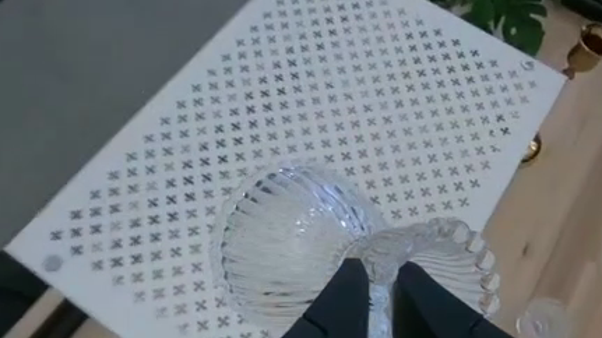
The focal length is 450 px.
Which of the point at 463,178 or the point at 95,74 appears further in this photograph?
the point at 95,74

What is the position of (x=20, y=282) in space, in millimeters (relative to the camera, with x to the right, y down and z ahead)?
(-435, 178, 724)

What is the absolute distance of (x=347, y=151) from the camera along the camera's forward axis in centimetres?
30.7

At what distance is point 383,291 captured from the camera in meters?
0.094

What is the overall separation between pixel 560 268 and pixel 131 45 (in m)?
1.507

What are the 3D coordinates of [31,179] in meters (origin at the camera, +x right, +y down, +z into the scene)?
(-0.778, 0.034, 1.373)

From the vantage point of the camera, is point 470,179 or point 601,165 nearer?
point 470,179

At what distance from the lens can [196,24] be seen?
1623 mm

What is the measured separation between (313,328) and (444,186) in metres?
0.244

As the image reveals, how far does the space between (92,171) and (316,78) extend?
0.162 m

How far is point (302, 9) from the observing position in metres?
0.363

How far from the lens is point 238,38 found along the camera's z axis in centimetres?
34.8

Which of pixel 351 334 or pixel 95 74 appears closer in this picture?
pixel 351 334

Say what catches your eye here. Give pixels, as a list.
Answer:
- clear glass candle holder (307, 236)

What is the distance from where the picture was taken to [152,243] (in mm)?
280

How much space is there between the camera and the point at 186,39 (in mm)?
1595

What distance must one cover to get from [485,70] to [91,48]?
152.4 cm

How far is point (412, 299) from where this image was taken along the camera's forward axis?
0.259 ft
